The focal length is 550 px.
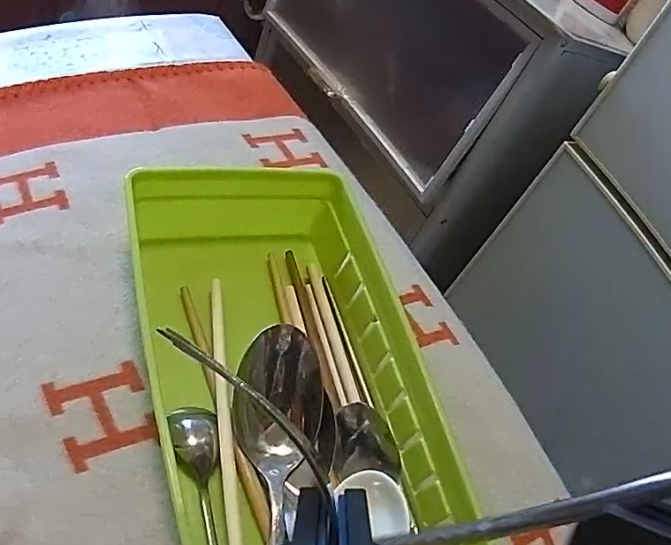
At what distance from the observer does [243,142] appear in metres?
0.366

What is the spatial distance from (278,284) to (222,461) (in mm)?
107

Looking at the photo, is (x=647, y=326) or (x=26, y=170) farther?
(x=647, y=326)

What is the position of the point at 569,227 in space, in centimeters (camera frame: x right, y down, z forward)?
(27.7, -6.0, 60.7)

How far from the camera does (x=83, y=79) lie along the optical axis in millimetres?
359

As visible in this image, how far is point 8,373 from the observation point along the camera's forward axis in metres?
0.214

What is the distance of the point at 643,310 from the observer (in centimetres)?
53.9

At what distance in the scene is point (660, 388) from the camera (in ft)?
1.724

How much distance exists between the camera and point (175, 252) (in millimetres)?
285

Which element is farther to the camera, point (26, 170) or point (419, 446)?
point (26, 170)

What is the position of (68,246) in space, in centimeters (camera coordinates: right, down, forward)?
(-14.2, -1.8, 26.8)

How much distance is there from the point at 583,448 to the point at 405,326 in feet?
1.693

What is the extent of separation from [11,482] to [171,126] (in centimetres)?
25.1

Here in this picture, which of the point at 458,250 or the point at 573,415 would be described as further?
the point at 458,250

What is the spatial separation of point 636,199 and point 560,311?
0.175 meters

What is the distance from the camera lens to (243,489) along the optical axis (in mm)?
218

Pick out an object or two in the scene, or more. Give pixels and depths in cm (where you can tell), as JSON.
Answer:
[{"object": "small spoon", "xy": [195, 439], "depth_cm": 21.9}, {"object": "green tray", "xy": [172, 214], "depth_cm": 27.8}, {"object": "large metal spoon", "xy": [279, 374], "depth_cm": 22.6}, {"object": "white ceramic spoon", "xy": [380, 501]}]

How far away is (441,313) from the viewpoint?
12.81 inches
